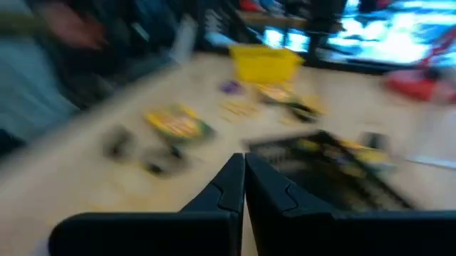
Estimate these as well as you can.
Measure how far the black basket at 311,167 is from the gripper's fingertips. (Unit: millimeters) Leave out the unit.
222
